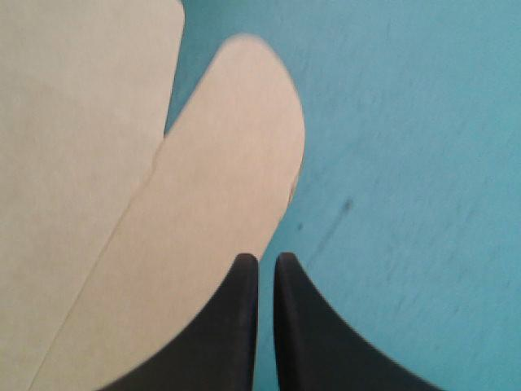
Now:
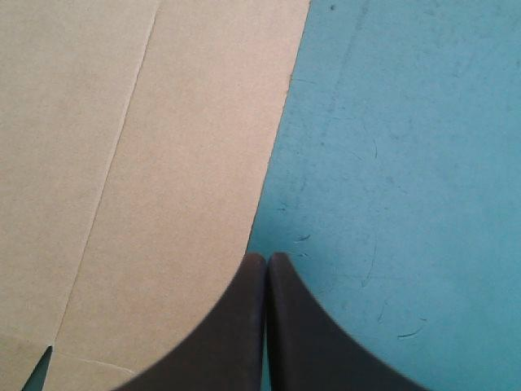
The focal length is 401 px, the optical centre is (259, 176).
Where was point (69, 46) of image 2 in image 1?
[37, 226]
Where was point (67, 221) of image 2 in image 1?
out of view
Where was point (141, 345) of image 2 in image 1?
out of view
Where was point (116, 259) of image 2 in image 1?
out of view
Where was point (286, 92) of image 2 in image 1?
hidden
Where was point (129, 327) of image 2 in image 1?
out of view
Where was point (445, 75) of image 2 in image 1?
[377, 319]
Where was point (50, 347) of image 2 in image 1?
out of view
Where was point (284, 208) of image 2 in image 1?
out of view
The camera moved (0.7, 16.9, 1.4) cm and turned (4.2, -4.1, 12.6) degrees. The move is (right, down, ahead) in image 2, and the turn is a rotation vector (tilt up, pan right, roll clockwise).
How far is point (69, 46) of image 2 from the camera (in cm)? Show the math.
In image 1: (37, 226)
Lens distortion: small
Without the rotation = (37, 226) rotated by (-4.2, 4.1, -12.6) degrees = (89, 297)
Disparity in y = 297 - 46 = 251 px
Pixels from centre = 297 - 176 = 121 px
Depth = (focal length · move down - pixels from centre · move ahead) / disparity = (401 · 16.9 - 121 · 1.4) / 251 = (6776.9 - 169.4) / 251 = 6607.5 / 251 = 26.3 cm
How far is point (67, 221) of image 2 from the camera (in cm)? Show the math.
In image 1: out of view, so can't triangulate
Depth by eye ≈ 25.5 cm
